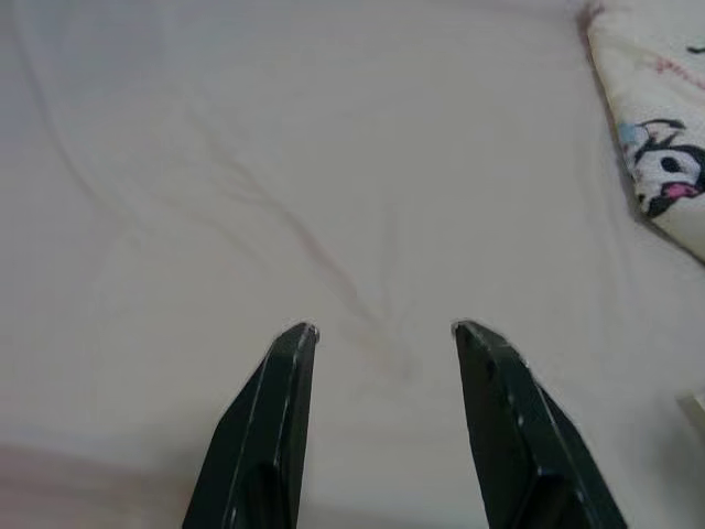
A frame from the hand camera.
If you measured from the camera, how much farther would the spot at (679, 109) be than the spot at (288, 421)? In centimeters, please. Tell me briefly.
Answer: 52.9 cm behind.
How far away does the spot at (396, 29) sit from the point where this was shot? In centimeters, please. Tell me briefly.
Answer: That's 78.1 cm.
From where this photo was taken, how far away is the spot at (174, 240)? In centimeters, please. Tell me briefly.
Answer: Approximately 46.0 cm.
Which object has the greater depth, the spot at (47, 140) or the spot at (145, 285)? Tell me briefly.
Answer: The spot at (47, 140) is the farther one.
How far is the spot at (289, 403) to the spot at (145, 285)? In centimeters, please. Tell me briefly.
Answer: Around 39.9 cm, point to point.
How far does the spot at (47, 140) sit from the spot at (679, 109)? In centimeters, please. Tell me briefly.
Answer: I'd say 80.2 cm.
